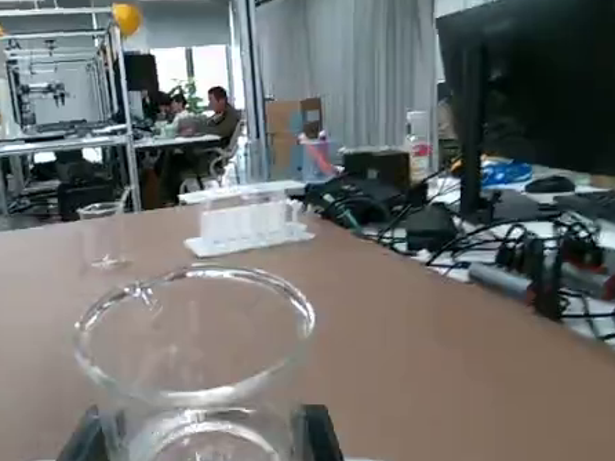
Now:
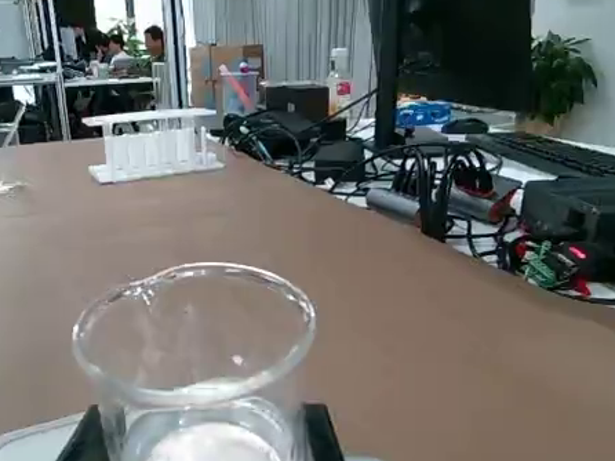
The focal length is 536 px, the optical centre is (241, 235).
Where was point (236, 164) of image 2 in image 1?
[326, 235]
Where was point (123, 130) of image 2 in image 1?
[219, 205]
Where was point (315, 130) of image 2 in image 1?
[401, 198]
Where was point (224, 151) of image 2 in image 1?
[310, 220]
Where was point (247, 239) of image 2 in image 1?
[358, 320]
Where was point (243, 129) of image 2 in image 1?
[328, 197]
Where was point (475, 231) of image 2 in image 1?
[592, 310]
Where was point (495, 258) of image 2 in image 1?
out of view
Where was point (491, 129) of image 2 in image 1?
[579, 187]
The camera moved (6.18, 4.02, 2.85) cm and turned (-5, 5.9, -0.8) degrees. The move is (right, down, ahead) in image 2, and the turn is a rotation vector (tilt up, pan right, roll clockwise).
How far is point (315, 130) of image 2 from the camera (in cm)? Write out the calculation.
In image 1: (401, 198)
Lens distortion: small
With the camera's turn undone = (401, 198) rotated by (5, -5.9, 0.8) degrees = (344, 154)
Shift in x = 344 − 315 = 29 px
Pixels from centre = 344 − 241 = 103 px
Depth = (focal length × move right − pixels from centre × move ahead) ÷ shift = (536 × 6.18 − 103 × 2.85) ÷ 29 = (3312.48 − 293.55) ÷ 29 = 3018.93 ÷ 29 = 104.1 cm
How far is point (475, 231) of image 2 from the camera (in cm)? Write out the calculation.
In image 1: (592, 310)
Lens distortion: small
With the camera's turn undone = (592, 310) rotated by (5, -5.9, 0.8) degrees = (515, 264)
Shift in x = 515 − 475 = 40 px
Pixels from centre = 515 − 241 = 274 px
Depth = (focal length × move right − pixels from centre × move ahead) ÷ shift = (536 × 6.18 − 274 × 2.85) ÷ 40 = (3312.48 − 780.9) ÷ 40 = 2531.58 ÷ 40 = 63.3 cm
